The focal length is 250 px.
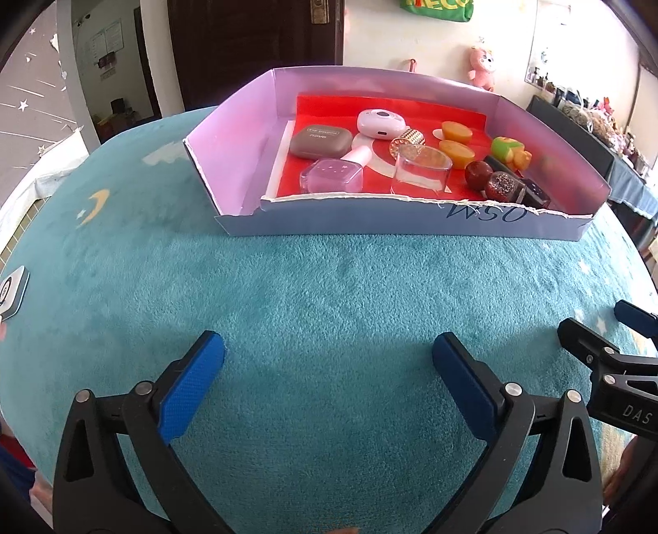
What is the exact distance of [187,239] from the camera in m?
0.15

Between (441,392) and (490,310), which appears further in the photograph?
(490,310)

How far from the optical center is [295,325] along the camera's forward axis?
116 mm

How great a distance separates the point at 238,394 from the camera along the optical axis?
9.4 centimetres

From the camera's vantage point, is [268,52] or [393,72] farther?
[268,52]

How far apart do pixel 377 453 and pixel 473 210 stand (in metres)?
0.12

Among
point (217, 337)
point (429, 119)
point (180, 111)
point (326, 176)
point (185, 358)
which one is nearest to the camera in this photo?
point (185, 358)

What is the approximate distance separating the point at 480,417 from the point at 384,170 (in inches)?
7.32

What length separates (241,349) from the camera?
107 mm

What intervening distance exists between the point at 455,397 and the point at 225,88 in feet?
4.03

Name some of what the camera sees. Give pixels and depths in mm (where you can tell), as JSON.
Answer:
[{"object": "white round case", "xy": [381, 122], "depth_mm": 219}, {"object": "clear cup", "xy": [422, 171]}, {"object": "grey case", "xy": [321, 141], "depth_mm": 196}, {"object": "sparkly gold roller", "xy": [408, 141]}, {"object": "cardboard box", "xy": [411, 224], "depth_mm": 135}, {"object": "pink nail polish bottle", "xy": [331, 176], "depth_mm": 149}]

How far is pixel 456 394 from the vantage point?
77 mm

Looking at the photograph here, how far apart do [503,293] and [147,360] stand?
201 millimetres

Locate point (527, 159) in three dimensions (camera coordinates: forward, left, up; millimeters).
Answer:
(184, -207, 106)

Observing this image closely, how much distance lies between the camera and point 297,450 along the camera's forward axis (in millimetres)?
80

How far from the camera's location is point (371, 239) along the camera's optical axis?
148mm

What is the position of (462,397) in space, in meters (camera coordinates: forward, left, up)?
(0.072, -0.048, -0.048)

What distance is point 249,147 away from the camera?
0.18 m
